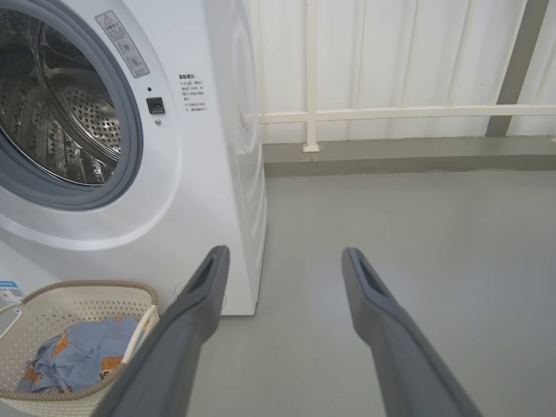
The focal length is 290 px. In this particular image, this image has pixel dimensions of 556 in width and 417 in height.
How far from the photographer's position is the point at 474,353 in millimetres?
509

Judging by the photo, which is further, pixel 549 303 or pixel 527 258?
pixel 527 258

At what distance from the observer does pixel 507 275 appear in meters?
0.658

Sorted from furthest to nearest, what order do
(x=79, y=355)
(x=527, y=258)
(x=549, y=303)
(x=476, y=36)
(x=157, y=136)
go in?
(x=476, y=36)
(x=527, y=258)
(x=549, y=303)
(x=79, y=355)
(x=157, y=136)

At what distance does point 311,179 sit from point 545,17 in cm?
100.8

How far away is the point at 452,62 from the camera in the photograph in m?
1.065

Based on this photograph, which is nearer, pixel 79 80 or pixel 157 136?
pixel 157 136

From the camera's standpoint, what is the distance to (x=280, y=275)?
0.717 m

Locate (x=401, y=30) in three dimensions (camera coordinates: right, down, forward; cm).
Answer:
(44.3, -64.3, 101.6)

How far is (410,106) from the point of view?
3.806 feet

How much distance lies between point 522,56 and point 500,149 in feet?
1.135

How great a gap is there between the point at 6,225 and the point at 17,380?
0.905 feet

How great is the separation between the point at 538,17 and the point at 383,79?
55.1 cm

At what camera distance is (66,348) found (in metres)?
0.486

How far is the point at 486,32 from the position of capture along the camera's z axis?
1.008 metres

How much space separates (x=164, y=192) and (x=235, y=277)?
19.6 centimetres

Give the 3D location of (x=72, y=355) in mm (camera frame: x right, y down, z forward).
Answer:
(-354, 254, 478)

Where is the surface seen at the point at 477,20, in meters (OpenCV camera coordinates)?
(0.712, -0.671, 0.989)

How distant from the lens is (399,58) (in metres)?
1.065

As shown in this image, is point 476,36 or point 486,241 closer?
point 486,241

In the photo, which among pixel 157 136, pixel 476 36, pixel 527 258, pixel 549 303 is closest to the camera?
pixel 157 136

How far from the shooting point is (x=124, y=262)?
52.2 centimetres

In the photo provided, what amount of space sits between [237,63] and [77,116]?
0.442m
